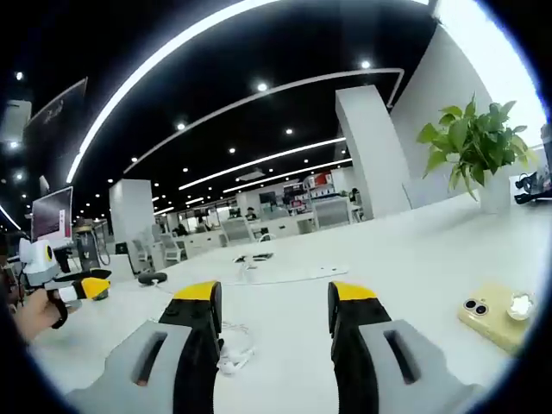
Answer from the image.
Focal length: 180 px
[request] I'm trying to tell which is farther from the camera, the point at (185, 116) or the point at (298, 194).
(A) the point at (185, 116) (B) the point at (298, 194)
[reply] B
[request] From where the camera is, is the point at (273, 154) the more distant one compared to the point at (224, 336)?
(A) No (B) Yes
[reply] B
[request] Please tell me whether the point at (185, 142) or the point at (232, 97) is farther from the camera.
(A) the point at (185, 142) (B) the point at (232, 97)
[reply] A
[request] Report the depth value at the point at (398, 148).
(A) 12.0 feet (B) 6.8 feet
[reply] B
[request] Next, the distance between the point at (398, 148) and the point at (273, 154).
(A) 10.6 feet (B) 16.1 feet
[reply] A
